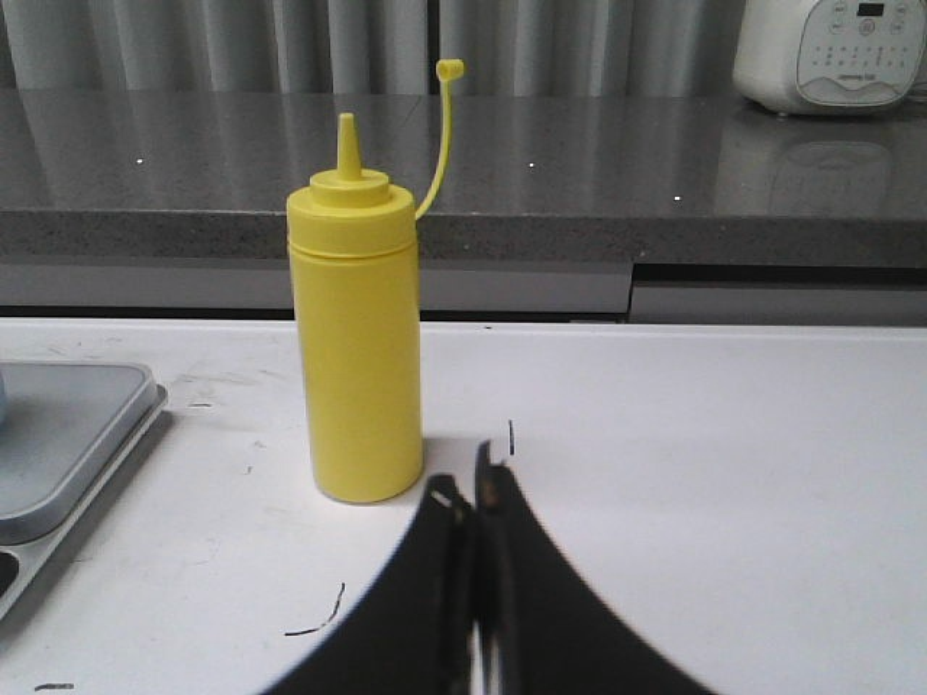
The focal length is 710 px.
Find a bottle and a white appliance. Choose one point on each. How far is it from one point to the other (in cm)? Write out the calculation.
Bottle: pixel (357, 348), depth ≈ 34.5 cm
White appliance: pixel (833, 51), depth ≈ 83.1 cm
Gap in the image plane ≈ 58.5 cm
Depth gap = 83.1 - 34.5 = 48.6 cm
Straight-line distance = √(gap in the image plane² + depth gap²) = √(58.5² + 48.6²) = 76.1 cm
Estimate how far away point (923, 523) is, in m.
0.378
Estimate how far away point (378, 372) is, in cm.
35.4
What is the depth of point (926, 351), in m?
0.555
